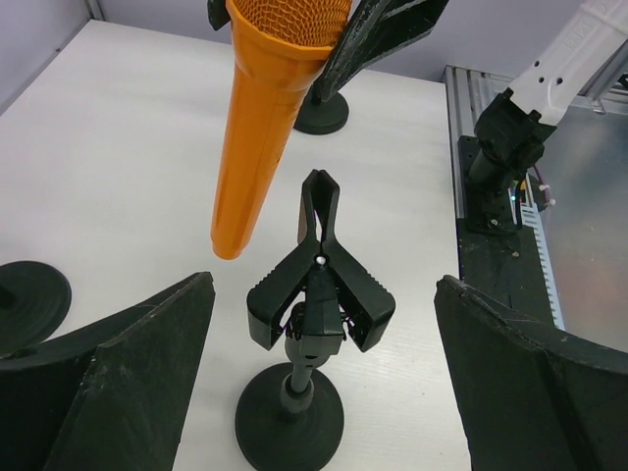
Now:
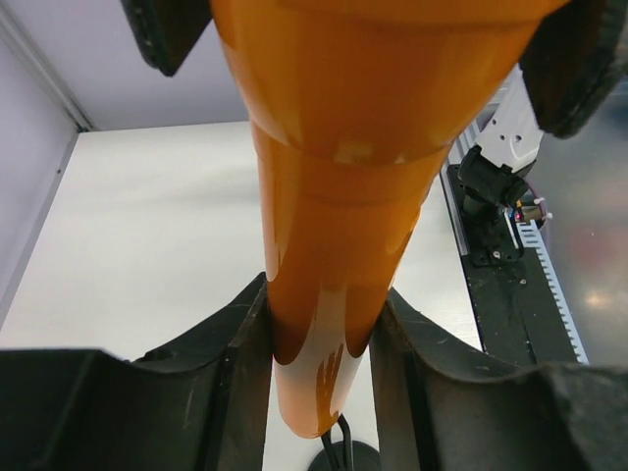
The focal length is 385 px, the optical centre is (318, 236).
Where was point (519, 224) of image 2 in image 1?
[521, 204]
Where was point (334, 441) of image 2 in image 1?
[284, 362]
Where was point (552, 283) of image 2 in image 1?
[545, 263]
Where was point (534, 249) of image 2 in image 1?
[532, 229]
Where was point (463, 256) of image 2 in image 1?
[459, 219]
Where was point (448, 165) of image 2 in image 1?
[461, 135]
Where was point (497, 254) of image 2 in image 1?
[494, 222]
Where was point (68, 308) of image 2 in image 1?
[27, 173]
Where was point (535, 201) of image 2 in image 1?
[540, 187]
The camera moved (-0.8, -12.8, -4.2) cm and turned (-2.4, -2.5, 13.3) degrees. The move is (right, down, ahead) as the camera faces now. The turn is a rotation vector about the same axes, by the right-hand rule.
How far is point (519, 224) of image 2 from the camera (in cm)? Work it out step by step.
In image 1: (521, 204)
Lens distortion: small
Corrected for the turn = (521, 204) rotated by (2.4, 2.5, -13.3) degrees = (529, 138)
Shift in y = 138 - 224 = -86 px
Pixels from centre = 138 - 236 = -98 px
Depth = (focal length · move down - pixels from centre · move ahead) / shift = (385 · (-12.8) - (-98) · (-4.2)) / (-86) = (-4928 - 411.6) / (-86) = -5339.6 / (-86) = 62.1 cm
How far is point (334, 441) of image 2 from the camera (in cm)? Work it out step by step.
In image 1: (284, 362)
Lens distortion: small
Corrected for the turn = (284, 362) rotated by (2.4, 2.5, -13.3) degrees = (329, 347)
Shift in y = 347 - 441 = -94 px
Pixels from centre = 347 - 236 = 111 px
Depth = (focal length · move down - pixels from centre · move ahead) / shift = (385 · (-12.8) - 111 · (-4.2)) / (-94) = (-4928 - (-466.2)) / (-94) = -4461.8 / (-94) = 47.5 cm
